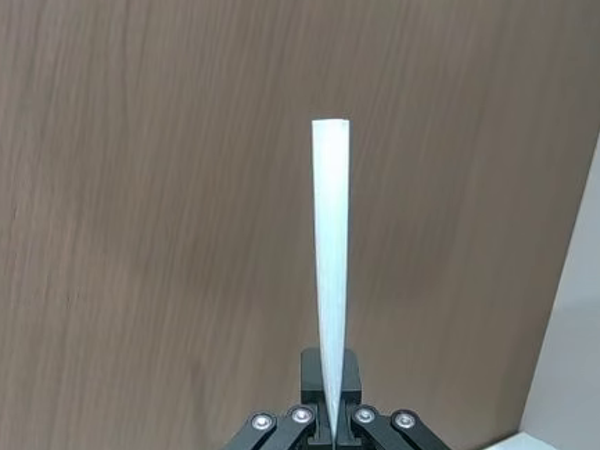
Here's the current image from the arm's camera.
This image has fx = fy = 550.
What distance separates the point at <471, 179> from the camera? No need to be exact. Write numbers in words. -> forty-nine centimetres
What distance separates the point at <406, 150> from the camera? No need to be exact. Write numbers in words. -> forty-three centimetres
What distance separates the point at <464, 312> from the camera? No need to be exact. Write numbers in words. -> fifty-four centimetres
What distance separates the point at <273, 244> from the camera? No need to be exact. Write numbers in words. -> thirty-seven centimetres
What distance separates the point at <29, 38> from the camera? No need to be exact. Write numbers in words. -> twenty-four centimetres
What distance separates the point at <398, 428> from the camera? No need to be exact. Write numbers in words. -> sixteen centimetres
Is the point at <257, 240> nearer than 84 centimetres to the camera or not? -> yes
